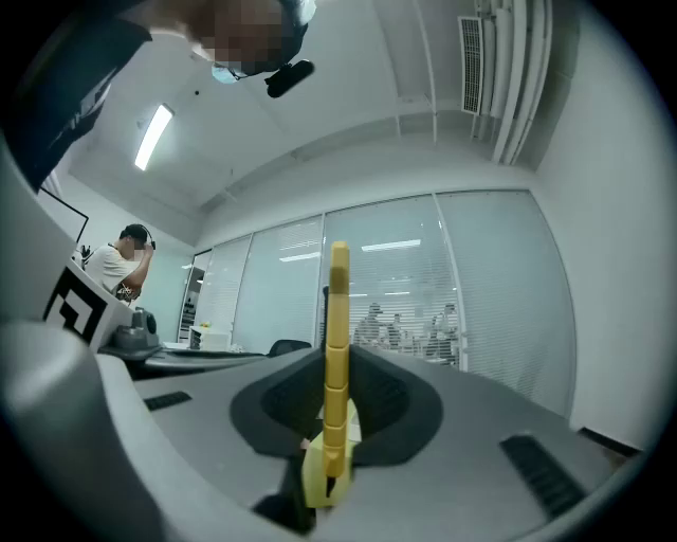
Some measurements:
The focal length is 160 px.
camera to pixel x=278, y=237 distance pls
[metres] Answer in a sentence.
In this image, the depth of pixel x=278, y=237 is roughly 1.75 m.
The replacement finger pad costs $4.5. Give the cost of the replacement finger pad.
$4.5
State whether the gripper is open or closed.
Closed around an object
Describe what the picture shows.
A fisheye view from a gripper with dark fingers around a long, segmented yellow object, in a white office with glass partitions and people in the background.
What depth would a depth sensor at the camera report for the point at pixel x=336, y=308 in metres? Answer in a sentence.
Relative to the camera, the point at pixel x=336, y=308 sits at a depth of 0.10 m.
